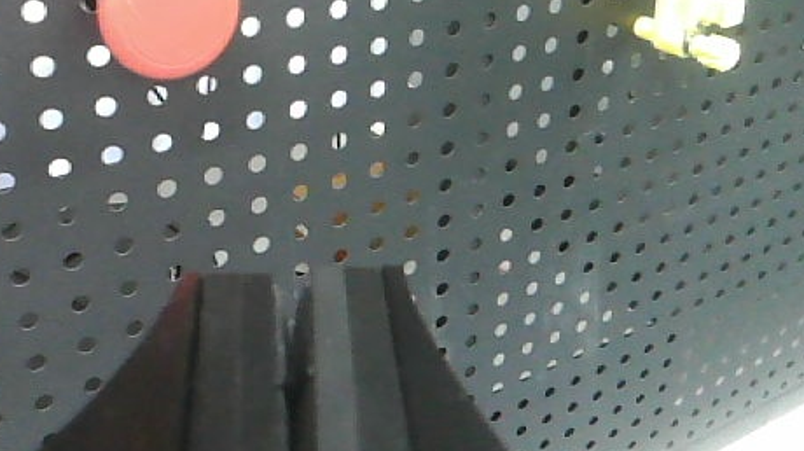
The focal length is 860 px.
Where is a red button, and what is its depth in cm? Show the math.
Position in the image: (166, 9)
Opposite edges: (97, 6), (240, 6)
Apparent size = 240 - 97 = 143 px
Physical size ~ 3.9 cm
Distance from the camera = focal length * physical size / apparent size = 860 * 3.9 / 143 = 23.5 cm
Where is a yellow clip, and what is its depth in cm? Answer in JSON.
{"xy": [694, 0], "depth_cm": 30.7}
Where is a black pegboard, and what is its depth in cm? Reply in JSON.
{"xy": [485, 166], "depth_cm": 33.2}
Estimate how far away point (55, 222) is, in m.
0.26
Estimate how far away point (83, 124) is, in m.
0.25
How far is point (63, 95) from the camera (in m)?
0.24
